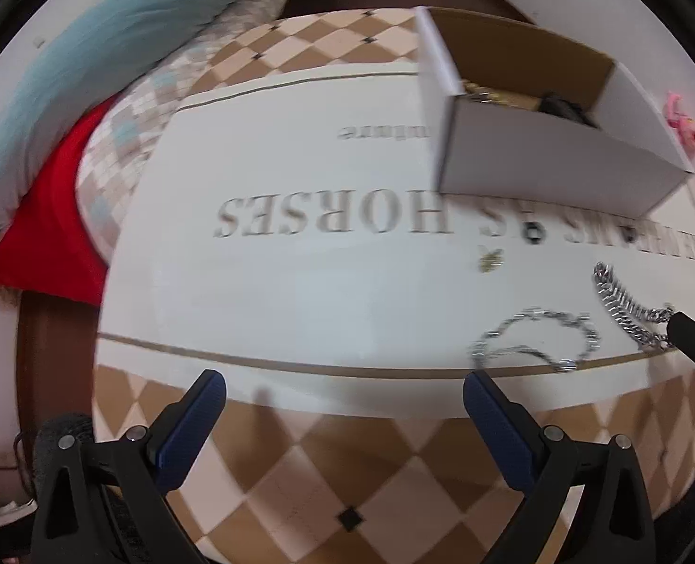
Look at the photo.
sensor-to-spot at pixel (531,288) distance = 5.3 inches
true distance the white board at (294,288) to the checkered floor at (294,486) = 4.3 inches
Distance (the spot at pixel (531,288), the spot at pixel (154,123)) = 14.2 inches
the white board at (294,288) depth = 6.0 inches
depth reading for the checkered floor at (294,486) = 4.8 inches
